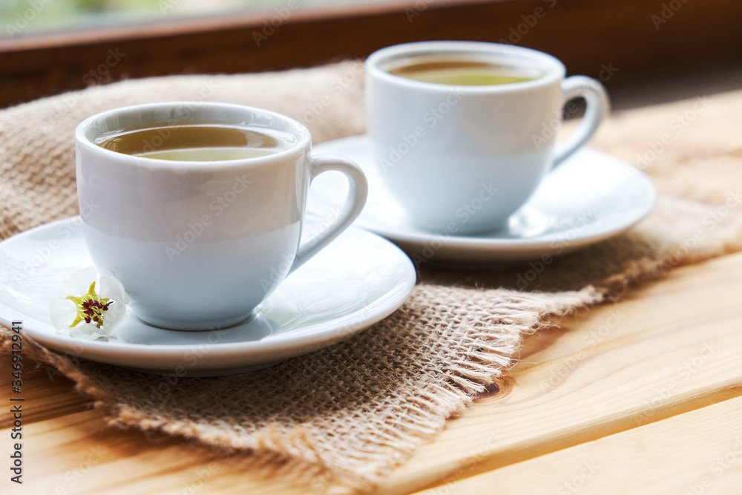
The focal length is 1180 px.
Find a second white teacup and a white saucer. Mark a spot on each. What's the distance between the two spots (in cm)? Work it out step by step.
Second white teacup: at (470, 128), depth ~ 45.1 cm
White saucer: at (529, 231), depth ~ 48.6 cm
Difference across the image ~ 4.7 cm
Depth difference = 48.6 - 45.1 = 3.5 cm
Distance = sqrt(difference across the image**2 + depth difference**2) = sqrt(4.7**2 + 3.5**2) = 5.9 cm
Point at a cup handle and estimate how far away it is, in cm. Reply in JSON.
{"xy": [346, 208], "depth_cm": 40.7}
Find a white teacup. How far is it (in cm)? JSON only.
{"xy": [202, 209], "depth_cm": 36.0}
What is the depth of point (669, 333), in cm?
41.6
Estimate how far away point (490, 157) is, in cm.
45.7
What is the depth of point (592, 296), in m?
0.435
